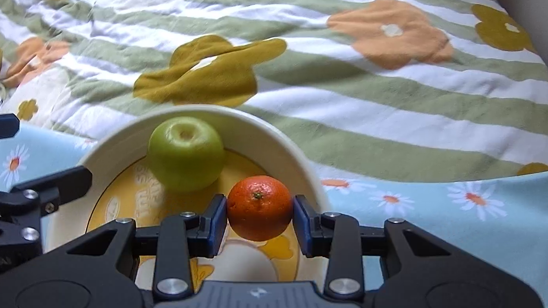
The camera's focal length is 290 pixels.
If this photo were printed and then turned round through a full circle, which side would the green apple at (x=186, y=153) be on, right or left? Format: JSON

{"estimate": "left"}

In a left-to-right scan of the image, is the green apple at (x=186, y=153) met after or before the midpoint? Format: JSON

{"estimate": "before"}

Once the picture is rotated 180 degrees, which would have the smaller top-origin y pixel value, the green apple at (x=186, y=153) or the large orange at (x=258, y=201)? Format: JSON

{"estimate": "the large orange"}

